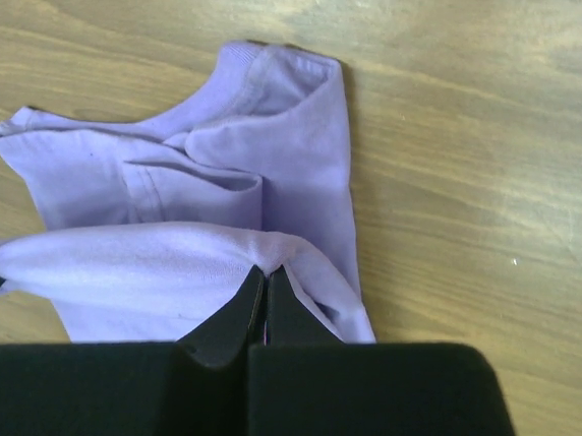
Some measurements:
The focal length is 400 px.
nearer the camera, point (508, 17) or point (326, 384) = point (326, 384)
nearer to lens (point (276, 112) / point (80, 360)) = point (80, 360)
point (51, 61) camera range = 243 millimeters
farther target (point (252, 256), point (132, 145)) = point (132, 145)
est. distance point (51, 61) to point (80, 360) = 270 millimeters
